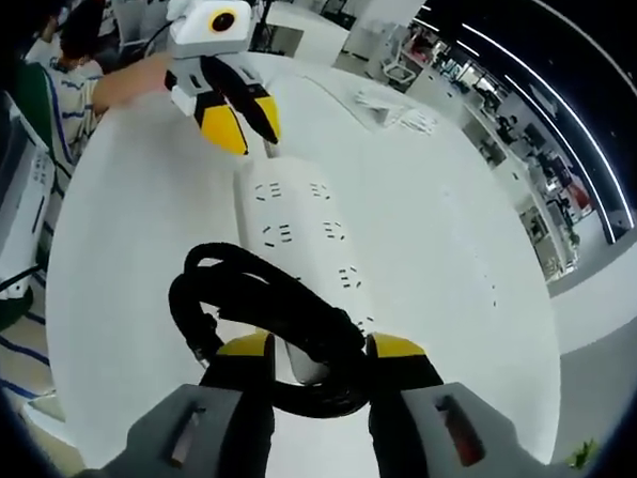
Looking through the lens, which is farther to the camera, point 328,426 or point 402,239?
point 402,239

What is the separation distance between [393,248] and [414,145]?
0.344m

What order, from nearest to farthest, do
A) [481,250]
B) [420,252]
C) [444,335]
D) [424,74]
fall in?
[444,335] < [420,252] < [481,250] < [424,74]

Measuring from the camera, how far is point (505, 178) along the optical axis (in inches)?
59.06

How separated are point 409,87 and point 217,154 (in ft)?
9.913

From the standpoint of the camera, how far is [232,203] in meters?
0.246

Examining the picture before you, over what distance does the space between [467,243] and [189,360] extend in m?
0.517

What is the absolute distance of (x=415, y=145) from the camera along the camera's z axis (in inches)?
19.99

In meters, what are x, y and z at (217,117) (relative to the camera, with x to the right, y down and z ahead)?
(-0.072, -0.087, 0.133)

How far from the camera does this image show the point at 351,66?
9.056ft

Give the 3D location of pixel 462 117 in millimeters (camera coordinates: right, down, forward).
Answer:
(1602, -1362, 1873)

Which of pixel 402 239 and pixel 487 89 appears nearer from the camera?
pixel 402 239

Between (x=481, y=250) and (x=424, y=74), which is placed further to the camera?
(x=424, y=74)

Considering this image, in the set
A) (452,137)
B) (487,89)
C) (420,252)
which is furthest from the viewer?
(487,89)

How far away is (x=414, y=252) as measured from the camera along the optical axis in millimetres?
325

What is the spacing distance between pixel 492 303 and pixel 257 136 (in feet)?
1.833

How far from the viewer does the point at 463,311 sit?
315 mm

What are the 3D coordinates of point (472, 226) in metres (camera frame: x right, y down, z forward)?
(0.376, -0.031, 0.458)

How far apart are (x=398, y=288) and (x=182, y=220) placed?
27.5cm

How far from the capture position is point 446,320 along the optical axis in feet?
0.954

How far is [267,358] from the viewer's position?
8.2cm

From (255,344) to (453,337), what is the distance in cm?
32.2

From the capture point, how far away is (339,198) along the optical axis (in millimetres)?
314
